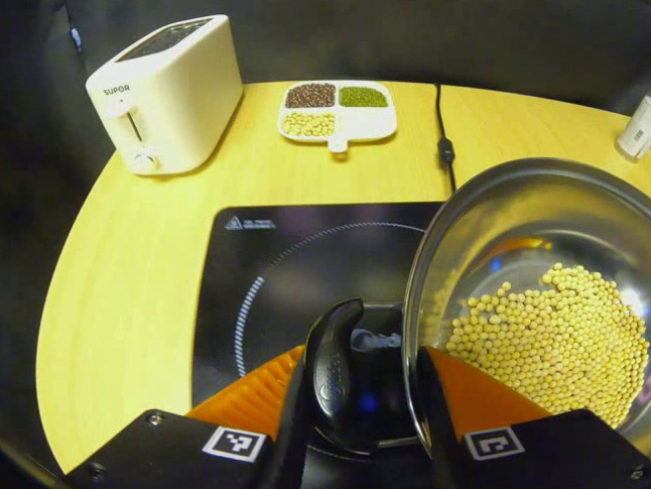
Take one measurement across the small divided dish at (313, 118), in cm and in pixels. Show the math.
Physical size ≈ 15.5 cm
Edge pixels: (278, 115), (395, 115)
Size in the image = 395 − 278 = 117 px
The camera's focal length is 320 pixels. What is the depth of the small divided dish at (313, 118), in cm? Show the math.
Distance = focal length × physical size / size in the image = 320 × 15.5 / 117 = 42.4 cm
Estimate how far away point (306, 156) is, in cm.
36.7
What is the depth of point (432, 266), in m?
0.163
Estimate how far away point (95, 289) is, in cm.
23.3
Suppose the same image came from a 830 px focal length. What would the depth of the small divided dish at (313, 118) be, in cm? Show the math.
Distance = focal length × physical size / size in the image = 830 × 15.5 / 117 = 110.0 cm
